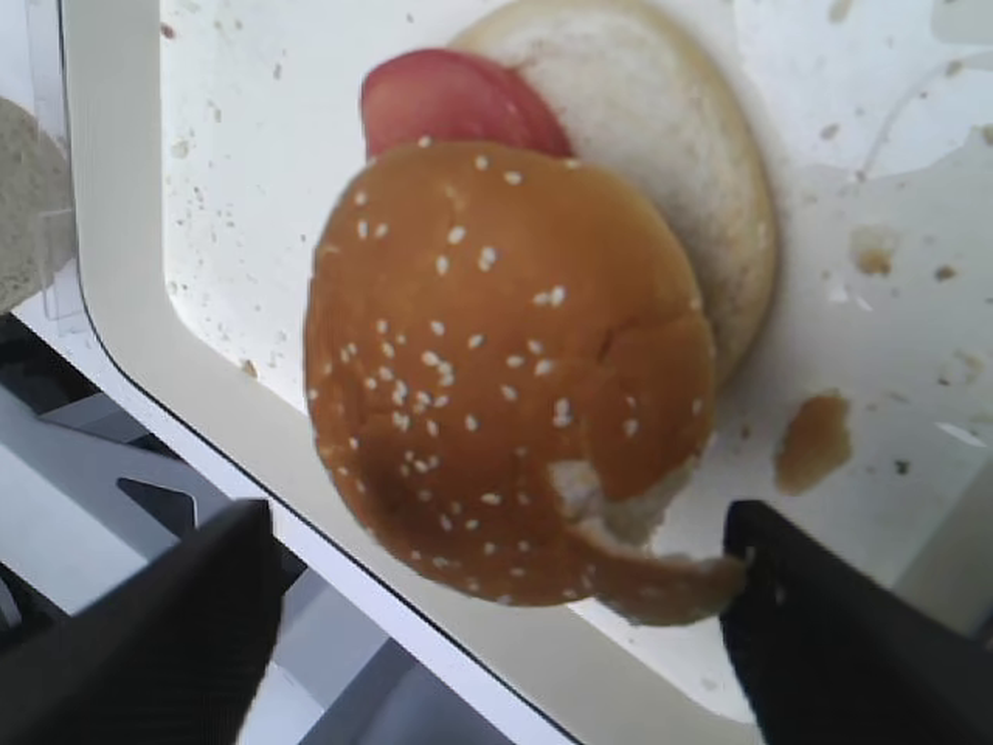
The alignment correction needed for the bright red tomato slice seen at (444, 101) in the gripper's own frame is 1.0 cm left and 6.5 cm up.
The bright red tomato slice seen at (444, 101) has a depth from the camera of 14.2 cm.
